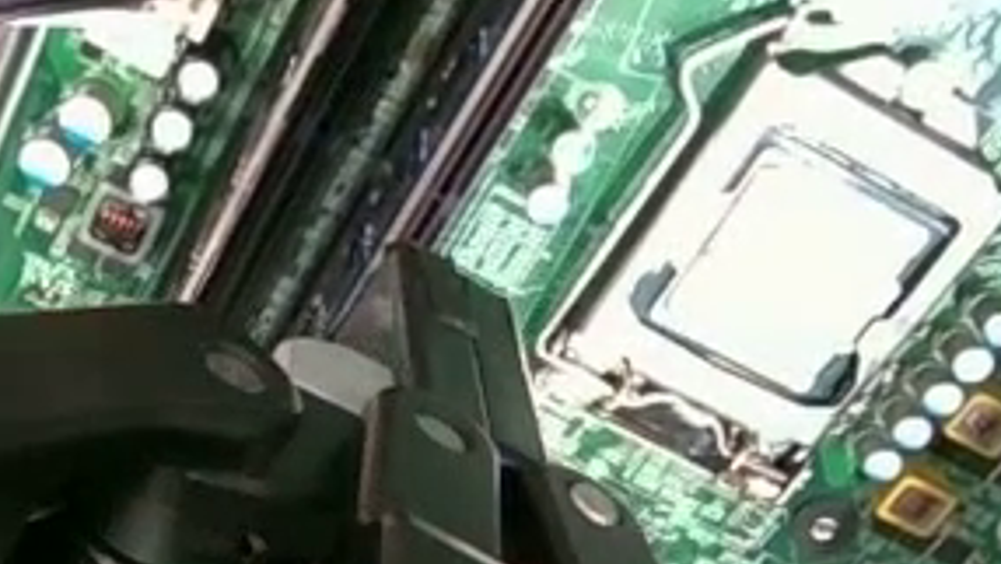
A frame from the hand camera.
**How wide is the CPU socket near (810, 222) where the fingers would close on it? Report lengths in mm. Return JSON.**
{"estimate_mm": 48}

